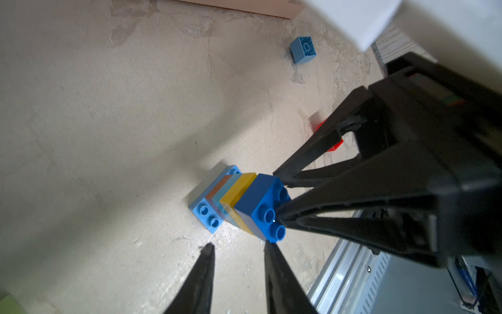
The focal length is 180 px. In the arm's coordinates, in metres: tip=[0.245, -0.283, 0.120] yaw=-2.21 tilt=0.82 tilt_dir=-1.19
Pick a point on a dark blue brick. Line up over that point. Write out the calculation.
Dark blue brick: at (260, 203)
Spot straight below the gripper: (195, 224)
Offset right in the picture ≈ 0.018 m
Offset up in the picture ≈ 0.023 m
Picture right, in the arm's axes = (cos(yaw), sin(yaw)) = (cos(-2.21), sin(-2.21)) = (-0.597, -0.803)
Picture up, in the arm's axes = (-sin(yaw), cos(yaw)) = (0.803, -0.597)
Move = offset right × picture right + offset up × picture up = 0.018 × (-0.597, -0.803) + 0.023 × (0.803, -0.597) = (0.008, -0.028) m
Goal = tip + move = (0.245, -0.283) + (0.008, -0.028) = (0.253, -0.311) m
Distance to move = √(0.008² + (-0.028)²) = 0.029 m
Lined up already (within 0.02 m)? 0.029 ≥ 0.02, so no
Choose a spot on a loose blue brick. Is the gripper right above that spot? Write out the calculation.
Loose blue brick: at (302, 50)
Spot straight below the gripper: (195, 224)
Offset right in the picture ≈ 0.148 m
Offset up in the picture ≈ 0.231 m
Picture right, in the arm's axes = (cos(yaw), sin(yaw)) = (cos(-2.21), sin(-2.21)) = (-0.597, -0.803)
Picture up, in the arm's axes = (-sin(yaw), cos(yaw)) = (0.803, -0.597)
Move = offset right × picture right + offset up × picture up = 0.148 × (-0.597, -0.803) + 0.231 × (0.803, -0.597) = (0.097, -0.257) m
Goal = tip + move = (0.245, -0.283) + (0.097, -0.257) = (0.342, -0.540) m
Distance to move = √(0.097² + (-0.257)²) = 0.275 m
Lined up (within 0.02 m)? 0.275 ≥ 0.02, so no
